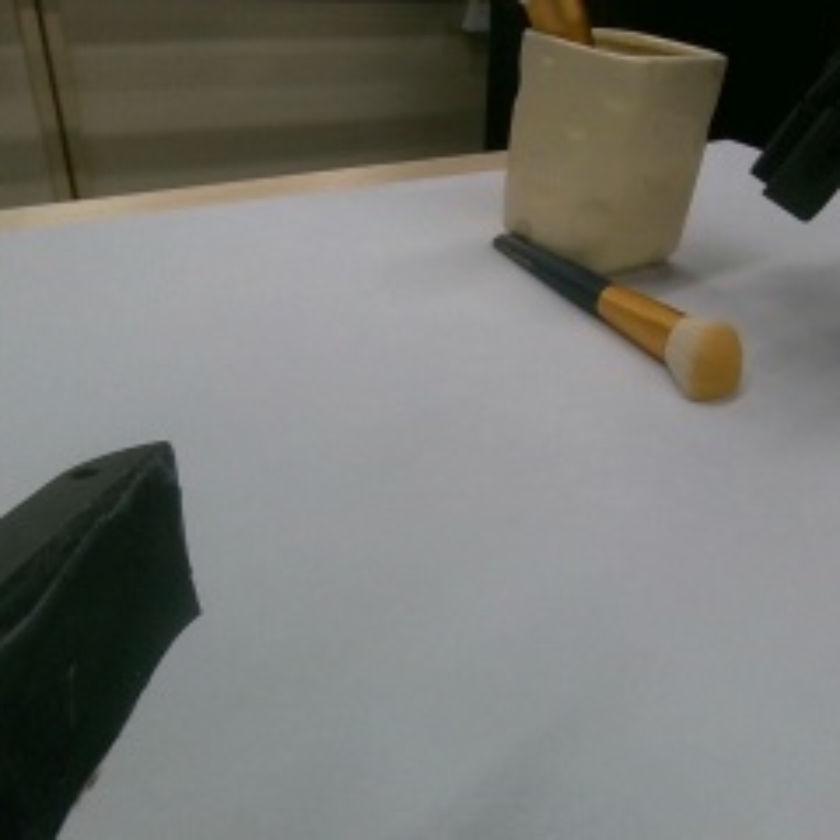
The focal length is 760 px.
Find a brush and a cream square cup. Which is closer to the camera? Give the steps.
Brush: at (694, 344), depth: about 30.6 cm
Cream square cup: at (617, 96), depth: about 34.4 cm
Comparison: 30.6 < 34.4
Answer: brush
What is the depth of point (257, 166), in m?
1.572
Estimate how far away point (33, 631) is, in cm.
6.3
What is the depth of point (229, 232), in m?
0.406
